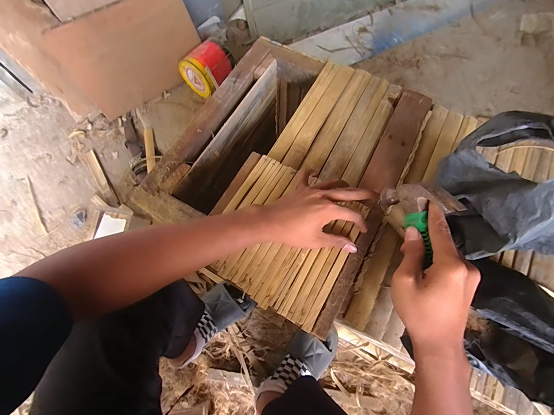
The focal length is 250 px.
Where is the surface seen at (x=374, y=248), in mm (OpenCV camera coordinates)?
(156, 66, 406)

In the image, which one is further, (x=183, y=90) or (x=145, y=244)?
(x=183, y=90)

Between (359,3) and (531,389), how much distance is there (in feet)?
4.55

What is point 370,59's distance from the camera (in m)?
1.13

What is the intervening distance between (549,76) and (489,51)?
29.0 cm

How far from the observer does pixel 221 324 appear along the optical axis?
70.9cm

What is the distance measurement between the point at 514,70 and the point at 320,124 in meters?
1.34

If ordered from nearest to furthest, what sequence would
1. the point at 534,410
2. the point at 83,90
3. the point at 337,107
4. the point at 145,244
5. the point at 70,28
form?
the point at 145,244, the point at 534,410, the point at 337,107, the point at 70,28, the point at 83,90

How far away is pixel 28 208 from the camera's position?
2.826 feet

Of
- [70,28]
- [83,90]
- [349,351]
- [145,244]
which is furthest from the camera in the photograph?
[83,90]

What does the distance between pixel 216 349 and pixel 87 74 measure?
1046mm

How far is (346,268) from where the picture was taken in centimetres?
36.8

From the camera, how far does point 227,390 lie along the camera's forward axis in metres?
0.73

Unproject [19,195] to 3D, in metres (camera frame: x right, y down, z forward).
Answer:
(-0.934, -0.043, 0.918)

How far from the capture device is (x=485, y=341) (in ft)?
1.18

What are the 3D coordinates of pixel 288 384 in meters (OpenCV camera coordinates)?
(0.028, 0.426, 0.607)

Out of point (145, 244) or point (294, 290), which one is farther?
point (294, 290)

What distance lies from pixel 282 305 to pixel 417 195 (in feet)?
0.73

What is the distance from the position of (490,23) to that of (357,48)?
71.5 centimetres

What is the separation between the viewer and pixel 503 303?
30.3cm

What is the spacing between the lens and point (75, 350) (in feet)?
1.12

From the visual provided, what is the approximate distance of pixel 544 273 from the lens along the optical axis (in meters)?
0.40
